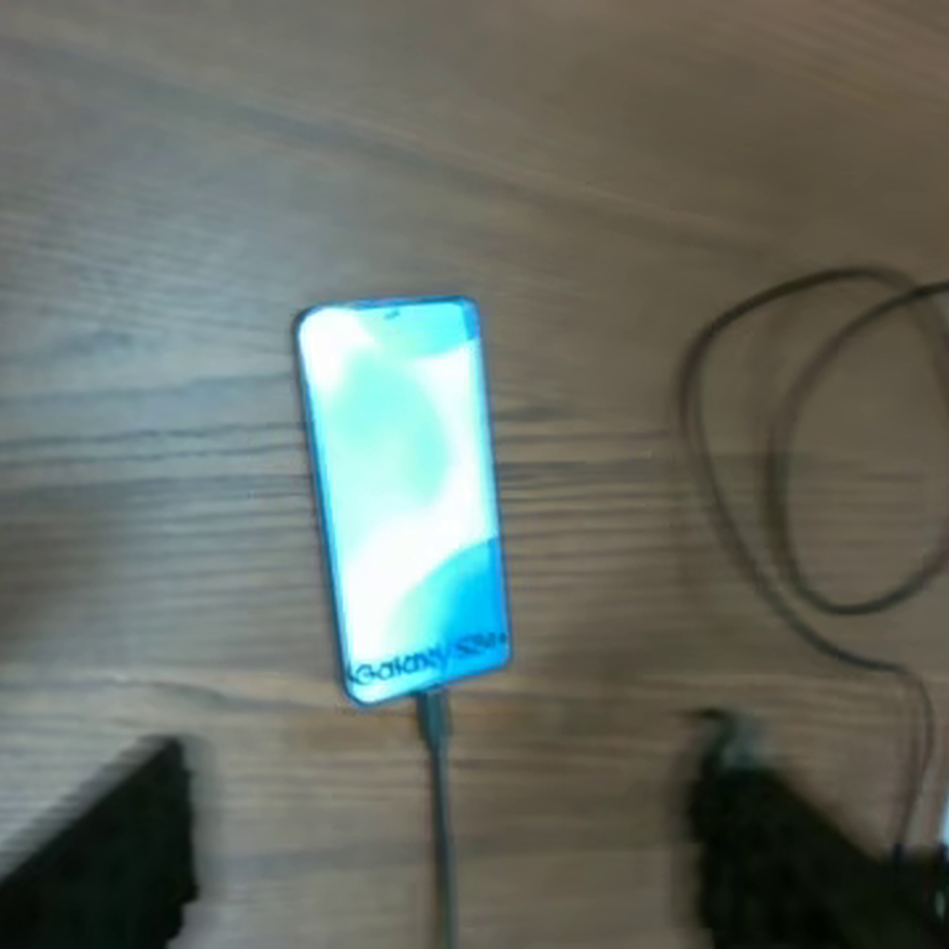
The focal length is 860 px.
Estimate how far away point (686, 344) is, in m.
0.411
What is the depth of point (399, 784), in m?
0.359
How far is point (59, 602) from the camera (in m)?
0.296
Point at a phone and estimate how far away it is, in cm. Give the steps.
Pixel: (391, 351)
Opposite edges: (384, 301), (427, 689)
Size in the image = √((427 − 384)² + (689 − 301)²) = 390 px
True size ≈ 15.7 cm
Depth = focal length × true size ÷ size in the image = 860 × 15.7 ÷ 390 = 34.6 cm
